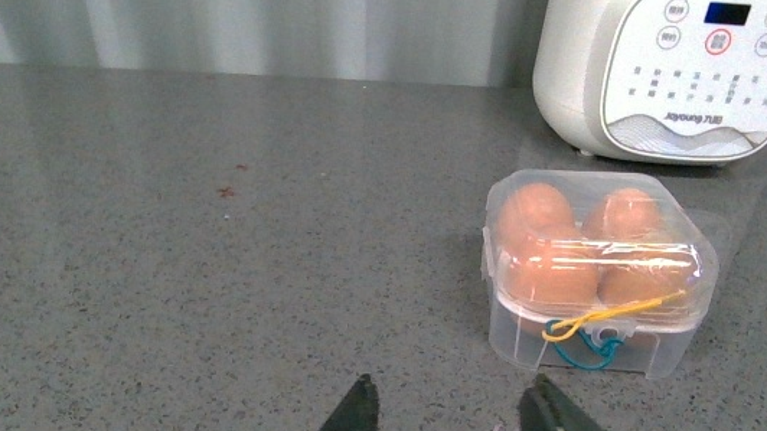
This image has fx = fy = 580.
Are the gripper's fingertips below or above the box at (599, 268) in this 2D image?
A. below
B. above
A. below
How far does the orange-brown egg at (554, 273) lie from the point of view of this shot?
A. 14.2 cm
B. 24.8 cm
B. 24.8 cm
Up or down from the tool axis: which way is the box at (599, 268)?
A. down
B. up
A. down
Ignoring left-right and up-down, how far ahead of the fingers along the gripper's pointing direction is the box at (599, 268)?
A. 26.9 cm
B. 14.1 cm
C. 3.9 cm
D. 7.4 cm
B. 14.1 cm
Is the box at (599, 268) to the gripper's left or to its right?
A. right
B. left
A. right
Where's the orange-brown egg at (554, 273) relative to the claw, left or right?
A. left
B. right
B. right
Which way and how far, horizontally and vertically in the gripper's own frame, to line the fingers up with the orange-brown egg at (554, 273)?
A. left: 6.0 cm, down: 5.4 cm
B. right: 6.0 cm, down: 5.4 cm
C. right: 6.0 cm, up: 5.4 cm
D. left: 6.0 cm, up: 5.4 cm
B. right: 6.0 cm, down: 5.4 cm
